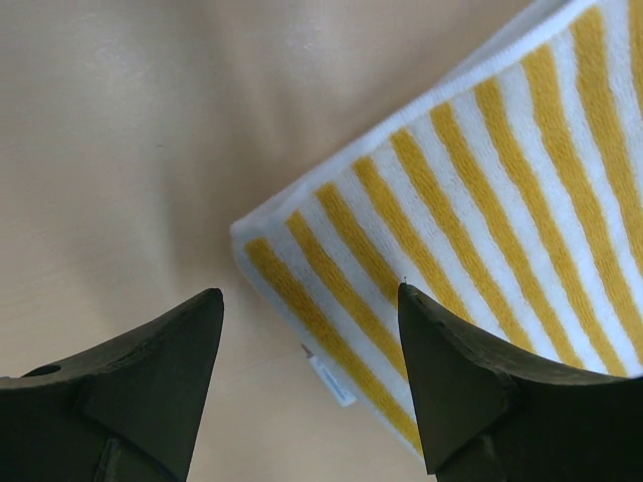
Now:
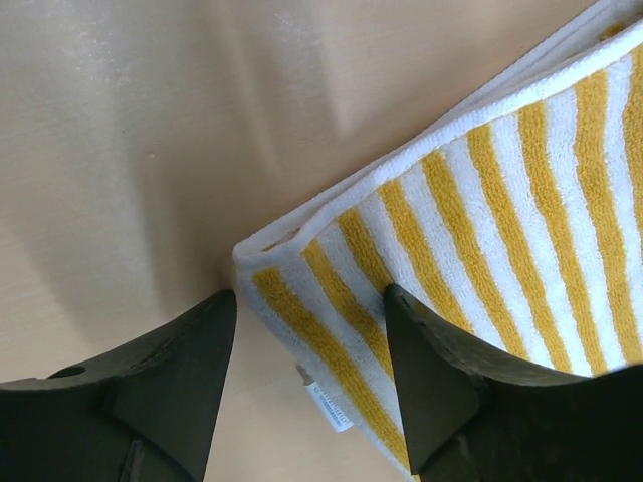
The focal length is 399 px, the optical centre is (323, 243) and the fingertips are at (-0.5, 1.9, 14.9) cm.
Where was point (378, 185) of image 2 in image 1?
[351, 161]
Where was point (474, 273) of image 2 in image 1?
[457, 244]
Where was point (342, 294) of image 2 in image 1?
[326, 265]
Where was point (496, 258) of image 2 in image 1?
[476, 228]
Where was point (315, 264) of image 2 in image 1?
[298, 234]
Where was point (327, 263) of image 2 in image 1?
[310, 234]
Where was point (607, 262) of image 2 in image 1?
[587, 229]
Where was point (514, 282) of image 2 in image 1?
[497, 252]
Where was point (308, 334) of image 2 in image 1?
[297, 304]
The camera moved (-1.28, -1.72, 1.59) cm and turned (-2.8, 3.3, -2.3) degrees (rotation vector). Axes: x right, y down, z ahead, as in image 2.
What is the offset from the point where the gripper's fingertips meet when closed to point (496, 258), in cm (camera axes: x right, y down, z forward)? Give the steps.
Match in image 1: (476, 228)
Lens distortion: small
Corrected for the turn = (476, 228) rotated by (2.8, -3.3, 2.3) degrees = (451, 215)
Shift in x = 451 - 496 = -45 px
Pixels from centre = 451 - 323 = 128 px
Depth = (focal length * move right - pixels from centre * move ahead) / shift = (399 * (-1.28) - 128 * 1.59) / (-45) = (-510.72 - 203.52) / (-45) = -714.24 / (-45) = 15.9 cm
Right of the camera = (x - centre x) * depth / focal length = (496 - 323) * 15.9 / 399 = 6.9 cm
Down from the camera = (y - centre y) * depth / focal length = (258 - 243) * 15.9 / 399 = 0.6 cm
Offset = (right, down, depth) - fingertips = (6.9, 0.6, 15.9) - (-0.5, 1.9, 14.9) = (7.4, -1.3, 1.0) cm
Would the fingertips close on that exact spot? no
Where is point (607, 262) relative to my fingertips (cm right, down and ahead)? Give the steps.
Match in image 1: (587, 229)
Lens distortion: small
Corrected for the turn = (587, 229) rotated by (2.8, -3.3, 2.3) degrees = (556, 220)
Shift in x = 556 - 607 = -51 px
Pixels from centre = 556 - 323 = 233 px
Depth = (focal length * move right - pixels from centre * move ahead) / shift = (399 * (-1.28) - 233 * 1.59) / (-51) = (-510.72 - 370.47) / (-51) = -881.19 / (-51) = 17.3 cm
Right of the camera: about 12.5 cm
Down from the camera: about 0.8 cm
Offset = (right, down, depth) - fingertips = (12.5, 0.8, 17.3) - (-0.5, 1.9, 14.9) = (13.0, -1.1, 2.4) cm
Would the fingertips close on that exact spot? no
